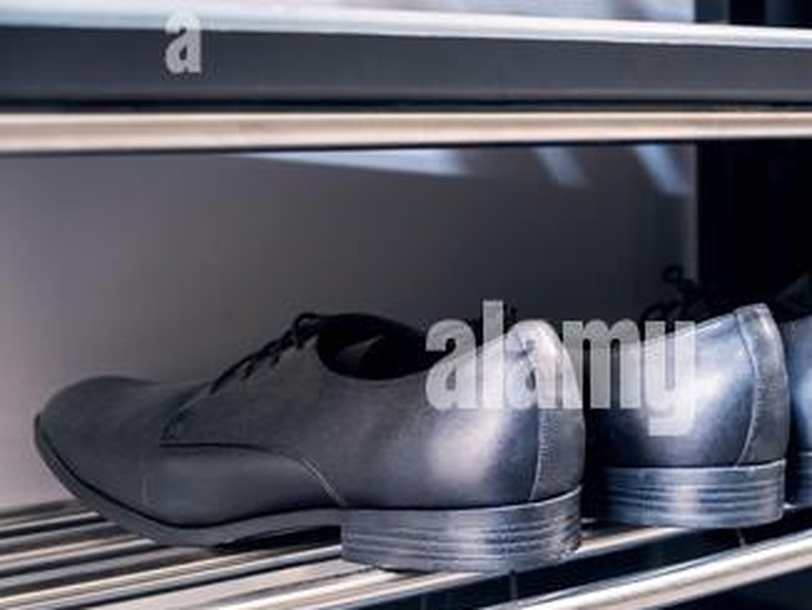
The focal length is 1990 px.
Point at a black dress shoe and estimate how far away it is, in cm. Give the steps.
Position in the image: (332, 451)
Opposite edges: (38, 441), (581, 461)
Span in the image = √((581 − 38)² + (461 − 441)²) = 543 px
True span ≈ 26.1 cm
Depth = focal length × true span / span in the image = 1990 × 26.1 / 543 = 95.7 cm
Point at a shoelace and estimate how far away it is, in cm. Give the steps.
Position in the image: (272, 349)
Opposite edges: (212, 389), (322, 317)
Span in the image = √((322 − 212)² + (389 − 317)²) = 131 px
True span ≈ 6.7 cm
Depth = focal length × true span / span in the image = 1990 × 6.7 / 131 = 101.8 cm
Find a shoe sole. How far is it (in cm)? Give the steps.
Position in the image: (374, 529)
Opposite edges: (51, 469), (579, 544)
Span in the image = √((579 − 51)² + (544 − 469)²) = 533 px
True span ≈ 24.6 cm
Depth = focal length × true span / span in the image = 1990 × 24.6 / 533 = 91.8 cm
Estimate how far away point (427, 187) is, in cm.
129.1
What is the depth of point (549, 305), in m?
1.373
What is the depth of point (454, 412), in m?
0.915
